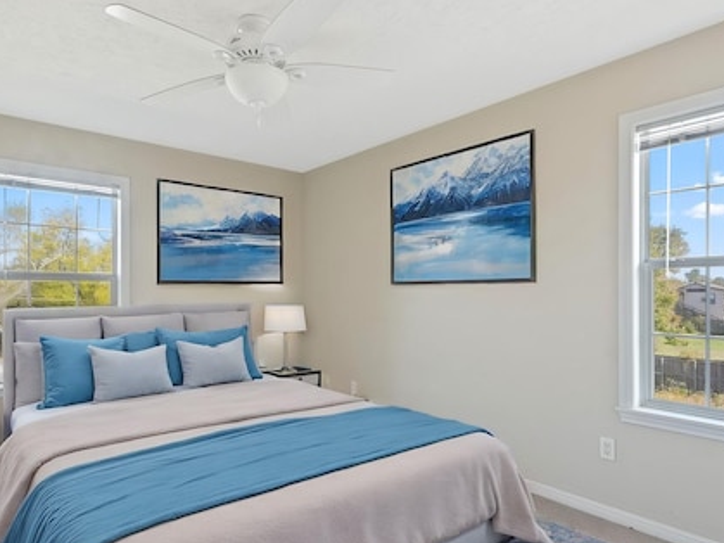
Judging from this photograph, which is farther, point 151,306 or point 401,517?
point 151,306

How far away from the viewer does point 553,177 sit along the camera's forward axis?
3280mm

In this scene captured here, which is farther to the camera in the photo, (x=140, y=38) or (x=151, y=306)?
(x=151, y=306)

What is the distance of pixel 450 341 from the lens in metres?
3.83

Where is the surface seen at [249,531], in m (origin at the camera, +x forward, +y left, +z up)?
(1.55, 0.37, -0.85)

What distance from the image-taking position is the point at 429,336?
157 inches

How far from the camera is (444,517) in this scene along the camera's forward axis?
2137mm

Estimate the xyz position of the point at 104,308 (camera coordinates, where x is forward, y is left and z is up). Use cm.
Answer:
(368, 199, -29)

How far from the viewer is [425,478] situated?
2.11 m

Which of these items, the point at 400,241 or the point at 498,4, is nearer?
the point at 498,4

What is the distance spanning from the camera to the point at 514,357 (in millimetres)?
3423

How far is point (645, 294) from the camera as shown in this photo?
292cm

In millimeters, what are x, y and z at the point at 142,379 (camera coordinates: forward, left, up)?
(3073, 1421, -701)

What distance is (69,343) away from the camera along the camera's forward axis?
121 inches

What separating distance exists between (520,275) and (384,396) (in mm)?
1634

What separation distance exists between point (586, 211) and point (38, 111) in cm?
369

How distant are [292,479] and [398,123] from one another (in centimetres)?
288

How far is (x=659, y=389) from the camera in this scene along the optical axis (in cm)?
290

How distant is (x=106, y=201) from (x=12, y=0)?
1983mm

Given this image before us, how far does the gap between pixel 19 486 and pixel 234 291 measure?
2.81 metres

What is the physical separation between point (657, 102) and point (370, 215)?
7.47ft

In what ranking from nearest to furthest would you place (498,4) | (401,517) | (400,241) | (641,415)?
(401,517)
(498,4)
(641,415)
(400,241)

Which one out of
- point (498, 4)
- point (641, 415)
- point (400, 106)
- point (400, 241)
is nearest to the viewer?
point (498, 4)
